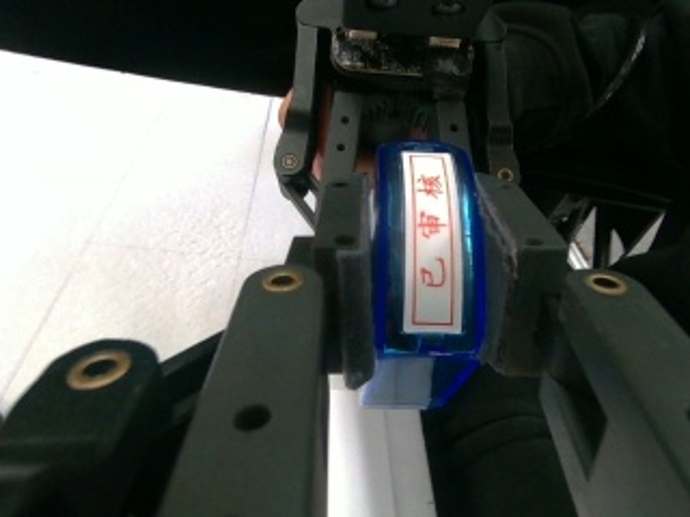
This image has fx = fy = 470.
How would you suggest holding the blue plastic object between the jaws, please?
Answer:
Firmly but gently, by its sides
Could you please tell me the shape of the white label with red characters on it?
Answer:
The label is a long, narrow rectangle.
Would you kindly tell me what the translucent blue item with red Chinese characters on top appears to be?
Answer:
A blue office stamp
I need to know which of the spot at (436, 177) and the spot at (22, 487) is farther from the camera. Reply in plain English.
Answer:
It would be the spot at (436, 177).
what depth is the blue stamp at (430, 268) at
Use mm. Reply in plain English.
Answer:
I'd estimate 81 mm.
